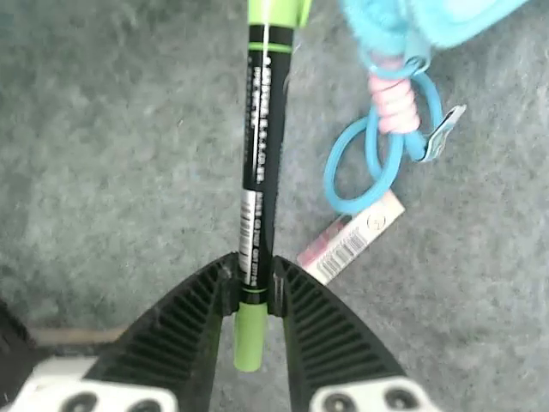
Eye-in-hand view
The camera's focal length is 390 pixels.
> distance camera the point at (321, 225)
20.7 centimeters.
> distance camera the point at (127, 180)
18.9 centimeters.
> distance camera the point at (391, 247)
21.6 centimeters.
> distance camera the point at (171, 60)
17.9 centimeters.
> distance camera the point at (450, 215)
21.7 centimeters.
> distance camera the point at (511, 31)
19.9 centimeters.
